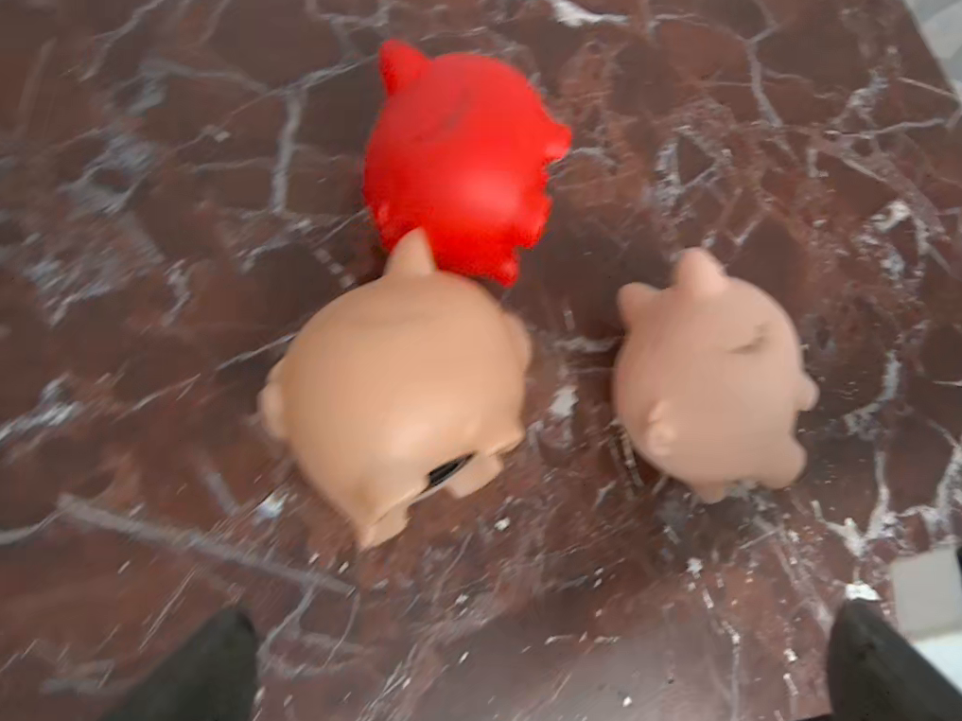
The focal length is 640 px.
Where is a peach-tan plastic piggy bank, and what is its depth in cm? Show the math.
Location: (714, 387)
Opposite edges: (615, 412), (799, 344)
Apparent size = sqrt((799 - 615)^2 + (412 - 344)^2) = 196 px
True size ≈ 10.9 cm
Depth = focal length * true size / apparent size = 640 * 10.9 / 196 = 35.6 cm
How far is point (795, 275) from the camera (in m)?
0.509
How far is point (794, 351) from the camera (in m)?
0.359
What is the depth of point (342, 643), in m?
0.315
